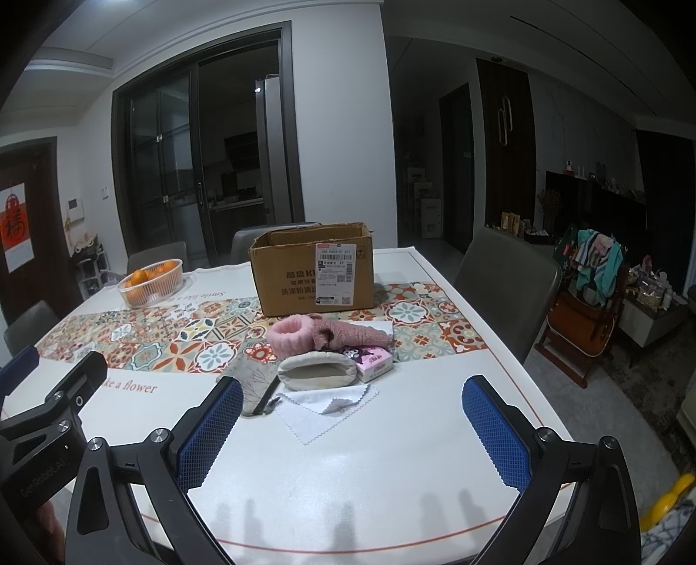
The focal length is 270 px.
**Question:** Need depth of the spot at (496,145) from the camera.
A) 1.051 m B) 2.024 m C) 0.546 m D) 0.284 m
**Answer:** B

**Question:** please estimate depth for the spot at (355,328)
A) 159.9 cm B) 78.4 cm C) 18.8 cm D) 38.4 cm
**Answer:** D

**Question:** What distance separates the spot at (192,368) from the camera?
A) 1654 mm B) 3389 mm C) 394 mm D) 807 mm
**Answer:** C

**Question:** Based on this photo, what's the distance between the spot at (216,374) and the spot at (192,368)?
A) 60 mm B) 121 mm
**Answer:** A

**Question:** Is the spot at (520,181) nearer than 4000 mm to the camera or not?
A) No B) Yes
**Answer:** B

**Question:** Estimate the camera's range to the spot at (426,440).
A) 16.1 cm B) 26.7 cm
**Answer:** B

